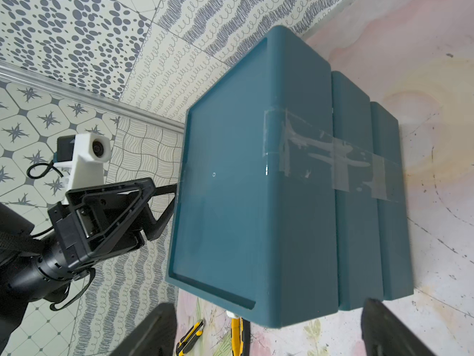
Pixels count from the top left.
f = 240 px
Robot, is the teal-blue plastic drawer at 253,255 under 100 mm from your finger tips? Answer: yes
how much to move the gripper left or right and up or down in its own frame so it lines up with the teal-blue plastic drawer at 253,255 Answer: 9 mm left and 29 mm down
